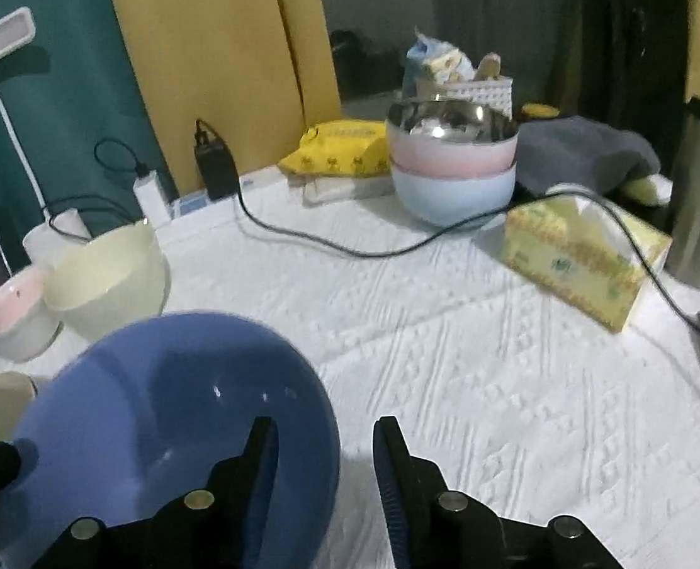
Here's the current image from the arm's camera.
> Checking: how far is the spot at (465, 425) from my camera right now? Answer in cm.
Maybe 20.2 centimetres.
> Compare the spot at (352, 148) with the spot at (6, 406): which one is closer to the camera?
The spot at (6, 406).
> Compare the depth of the spot at (66, 488) and the spot at (556, 199); which is closer to the camera?
The spot at (66, 488) sits closer.
> Which is closest to the camera between the spot at (209, 52) and the spot at (446, 46)?
The spot at (209, 52) is nearer.
> In the actual world, the spot at (66, 488) is how far from the spot at (6, 406)? Answer in cm.
Just about 16.5 centimetres.
